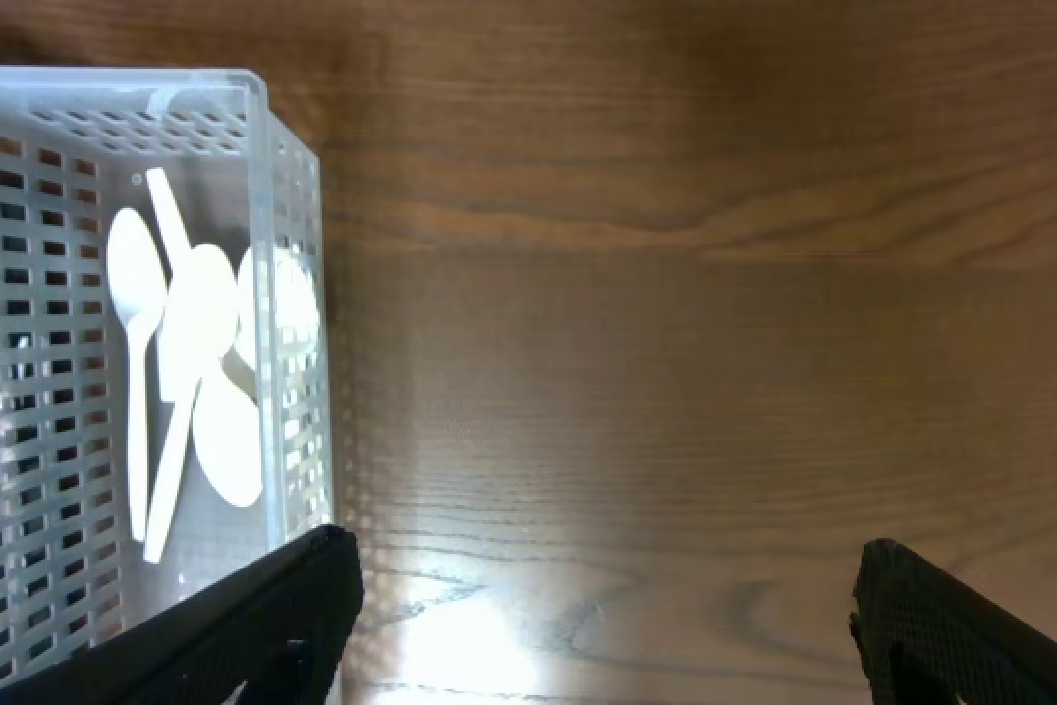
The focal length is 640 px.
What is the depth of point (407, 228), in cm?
33.4
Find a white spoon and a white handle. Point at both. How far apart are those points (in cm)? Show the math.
White spoon: pixel (201, 315), depth ≈ 31.3 cm
White handle: pixel (179, 429), depth ≈ 32.0 cm
Difference across the image ≈ 5.9 cm
Depth difference = 32.0 − 31.3 = 0.7 cm
Distance = √(difference across the image² + depth difference²) = √(5.9² + 0.7²) = 5.9 cm
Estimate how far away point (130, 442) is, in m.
0.320
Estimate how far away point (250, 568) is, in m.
0.076
